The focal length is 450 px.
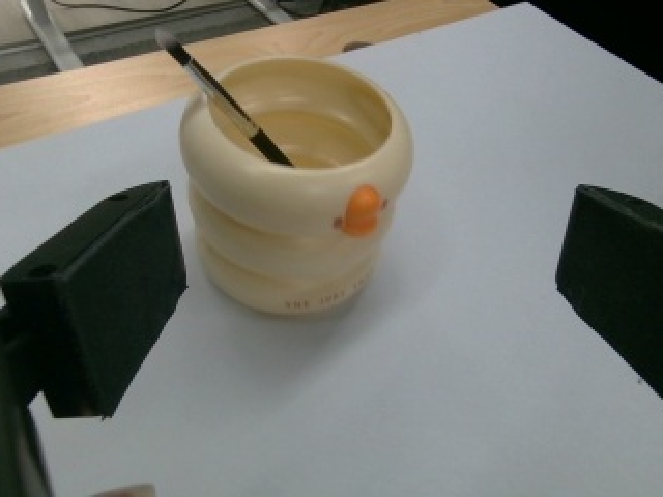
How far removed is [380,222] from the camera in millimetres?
197

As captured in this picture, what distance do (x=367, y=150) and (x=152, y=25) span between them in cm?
171.2

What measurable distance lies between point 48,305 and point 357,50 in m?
0.41

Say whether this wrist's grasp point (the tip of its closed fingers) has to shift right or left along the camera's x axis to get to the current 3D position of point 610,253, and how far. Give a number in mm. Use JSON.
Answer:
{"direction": "right", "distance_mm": 43}

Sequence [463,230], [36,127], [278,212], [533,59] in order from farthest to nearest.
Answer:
[533,59]
[36,127]
[463,230]
[278,212]

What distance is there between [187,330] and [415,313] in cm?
12.3

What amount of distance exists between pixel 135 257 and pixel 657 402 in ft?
0.92

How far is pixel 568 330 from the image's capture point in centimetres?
26.1

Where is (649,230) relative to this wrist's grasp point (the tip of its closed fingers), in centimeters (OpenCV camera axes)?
(4.5, 0.2, -3.5)

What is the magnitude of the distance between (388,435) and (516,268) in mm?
140

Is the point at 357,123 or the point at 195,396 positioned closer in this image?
the point at 195,396

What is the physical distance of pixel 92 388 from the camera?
2.74 inches

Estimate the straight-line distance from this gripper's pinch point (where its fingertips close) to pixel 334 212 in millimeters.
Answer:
64

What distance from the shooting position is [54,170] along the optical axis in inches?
10.96

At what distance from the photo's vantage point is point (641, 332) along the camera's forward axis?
0.246 ft

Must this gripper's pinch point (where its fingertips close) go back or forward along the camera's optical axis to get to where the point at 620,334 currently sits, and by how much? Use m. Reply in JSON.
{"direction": "back", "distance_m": 0.028}

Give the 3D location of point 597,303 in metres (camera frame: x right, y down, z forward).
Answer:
(0.051, 0.011, 0.084)

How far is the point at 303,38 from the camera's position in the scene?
0.46 metres

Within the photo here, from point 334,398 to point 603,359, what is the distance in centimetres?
15.9

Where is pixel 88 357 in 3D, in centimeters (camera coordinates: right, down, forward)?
(-3.6, 1.6, 6.8)

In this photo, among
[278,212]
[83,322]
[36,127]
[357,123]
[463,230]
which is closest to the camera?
[83,322]

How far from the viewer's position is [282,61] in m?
0.21

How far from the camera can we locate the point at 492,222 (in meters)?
0.31

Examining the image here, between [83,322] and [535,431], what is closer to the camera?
[83,322]

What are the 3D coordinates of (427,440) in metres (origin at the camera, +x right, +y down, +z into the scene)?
(0.046, 0.091, 0.212)

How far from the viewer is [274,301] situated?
22.0cm

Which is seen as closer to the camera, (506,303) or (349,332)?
(349,332)
